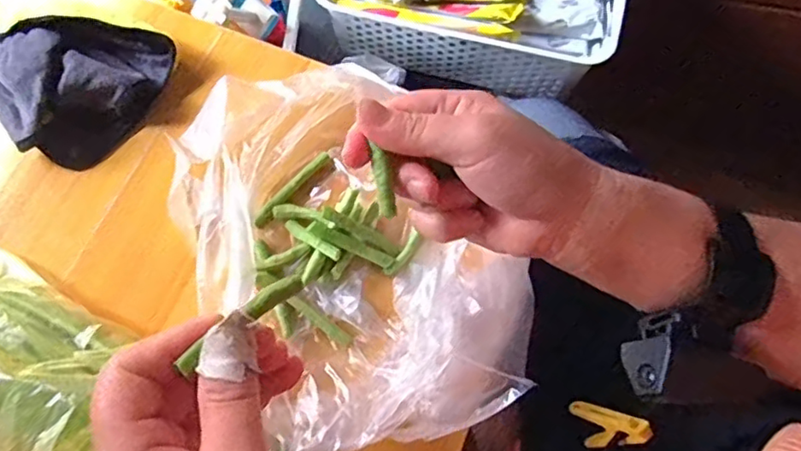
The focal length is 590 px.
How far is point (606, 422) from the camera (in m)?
0.40
